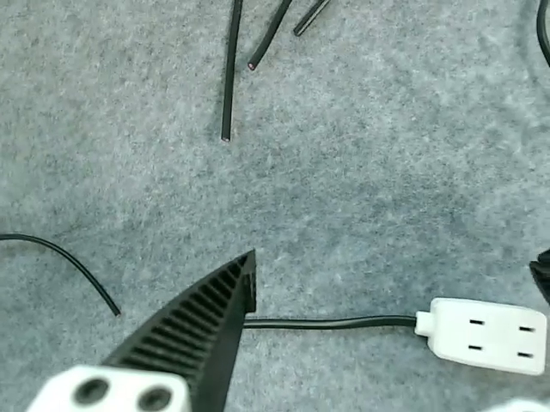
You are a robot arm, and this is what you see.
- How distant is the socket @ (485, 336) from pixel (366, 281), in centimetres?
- 6.1 cm
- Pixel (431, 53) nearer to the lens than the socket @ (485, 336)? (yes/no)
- no
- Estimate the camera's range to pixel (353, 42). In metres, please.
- 0.228 m
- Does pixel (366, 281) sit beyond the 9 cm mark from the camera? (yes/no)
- yes
